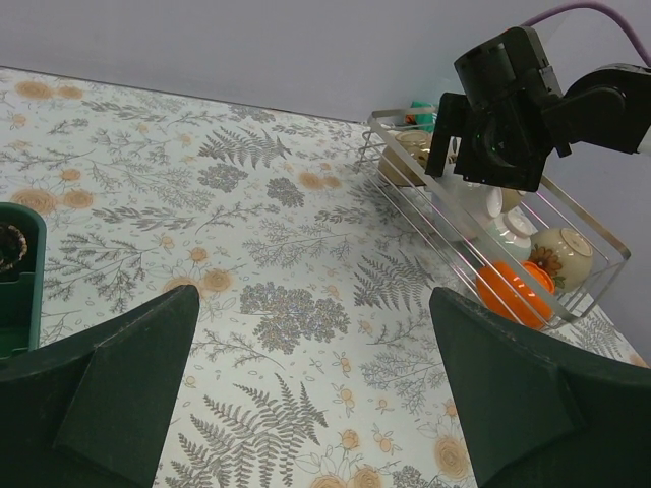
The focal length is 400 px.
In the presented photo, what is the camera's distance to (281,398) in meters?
0.38

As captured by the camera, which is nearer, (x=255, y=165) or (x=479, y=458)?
(x=479, y=458)

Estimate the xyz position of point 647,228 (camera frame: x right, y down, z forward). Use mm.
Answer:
(577, -34, 688)

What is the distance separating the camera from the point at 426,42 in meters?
0.75

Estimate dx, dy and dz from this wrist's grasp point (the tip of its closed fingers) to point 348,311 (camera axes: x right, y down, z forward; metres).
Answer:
(0.039, 0.059, 0.332)

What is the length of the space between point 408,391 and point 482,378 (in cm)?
36.3

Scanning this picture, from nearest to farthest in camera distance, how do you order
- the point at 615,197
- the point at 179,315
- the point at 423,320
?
1. the point at 179,315
2. the point at 423,320
3. the point at 615,197

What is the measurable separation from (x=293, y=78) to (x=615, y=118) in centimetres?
53.3

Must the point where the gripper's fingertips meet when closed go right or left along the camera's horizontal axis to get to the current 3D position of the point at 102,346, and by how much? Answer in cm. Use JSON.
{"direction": "left", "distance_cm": 4.6}

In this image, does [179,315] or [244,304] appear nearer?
[179,315]

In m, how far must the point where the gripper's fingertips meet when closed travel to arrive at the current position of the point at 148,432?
0.07

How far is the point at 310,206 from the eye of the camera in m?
0.58

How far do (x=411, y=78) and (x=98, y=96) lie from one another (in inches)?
22.62

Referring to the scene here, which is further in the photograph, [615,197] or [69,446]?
[615,197]

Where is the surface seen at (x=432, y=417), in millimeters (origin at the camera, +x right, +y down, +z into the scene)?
(126, 185, 433)

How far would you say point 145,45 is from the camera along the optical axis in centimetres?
58.6

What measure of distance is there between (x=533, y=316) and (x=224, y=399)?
0.40 meters

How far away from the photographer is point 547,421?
0.247 ft

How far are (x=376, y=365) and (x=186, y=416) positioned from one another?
0.21 metres

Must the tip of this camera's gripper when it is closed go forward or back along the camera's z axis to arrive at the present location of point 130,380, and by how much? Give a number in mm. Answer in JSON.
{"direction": "back", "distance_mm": 52}

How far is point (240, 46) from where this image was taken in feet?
2.08

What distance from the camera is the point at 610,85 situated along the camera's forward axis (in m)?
0.31

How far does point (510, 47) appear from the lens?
1.149ft

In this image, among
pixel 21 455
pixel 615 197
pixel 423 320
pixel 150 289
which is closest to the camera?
pixel 21 455

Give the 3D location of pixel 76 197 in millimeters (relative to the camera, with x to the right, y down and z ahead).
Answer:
(-264, -55, 433)

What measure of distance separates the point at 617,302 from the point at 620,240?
11.4cm

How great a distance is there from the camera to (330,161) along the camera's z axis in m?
0.68
